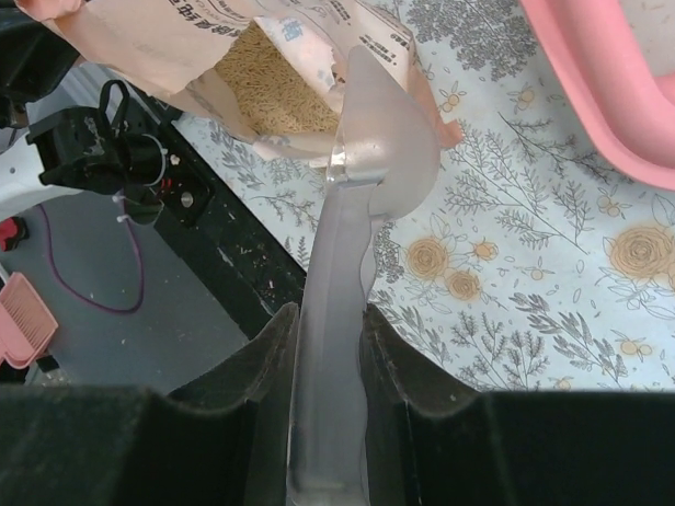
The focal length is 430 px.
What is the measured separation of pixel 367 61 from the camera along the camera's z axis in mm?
185

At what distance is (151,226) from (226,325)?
0.585 feet

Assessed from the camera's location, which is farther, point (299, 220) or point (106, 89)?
point (106, 89)

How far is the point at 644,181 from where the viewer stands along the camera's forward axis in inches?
10.25

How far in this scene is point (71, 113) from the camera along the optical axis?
43.9cm

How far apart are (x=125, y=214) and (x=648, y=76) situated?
1.986ft

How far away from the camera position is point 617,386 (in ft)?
1.156

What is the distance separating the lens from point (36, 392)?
34mm

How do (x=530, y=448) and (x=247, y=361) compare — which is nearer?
(x=530, y=448)

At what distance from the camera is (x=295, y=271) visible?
0.489 metres

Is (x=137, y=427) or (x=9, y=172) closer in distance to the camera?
(x=137, y=427)

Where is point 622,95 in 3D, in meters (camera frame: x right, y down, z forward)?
(0.161, -0.089, 0.242)

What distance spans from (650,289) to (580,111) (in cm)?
16.2

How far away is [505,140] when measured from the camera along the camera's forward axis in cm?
36.9

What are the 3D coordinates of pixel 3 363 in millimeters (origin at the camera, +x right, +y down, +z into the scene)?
(-640, 211, 810)

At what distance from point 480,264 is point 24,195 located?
48.1 centimetres

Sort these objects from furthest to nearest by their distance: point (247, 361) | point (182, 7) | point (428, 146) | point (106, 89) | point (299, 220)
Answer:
1. point (106, 89)
2. point (299, 220)
3. point (182, 7)
4. point (428, 146)
5. point (247, 361)

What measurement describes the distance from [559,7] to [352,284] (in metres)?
0.226

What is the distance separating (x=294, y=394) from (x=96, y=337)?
0.688 meters

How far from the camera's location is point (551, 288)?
0.366 metres

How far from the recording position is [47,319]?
2.435ft

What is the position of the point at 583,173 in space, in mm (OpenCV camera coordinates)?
(197, -64, 345)

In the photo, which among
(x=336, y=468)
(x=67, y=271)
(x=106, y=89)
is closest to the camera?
(x=336, y=468)
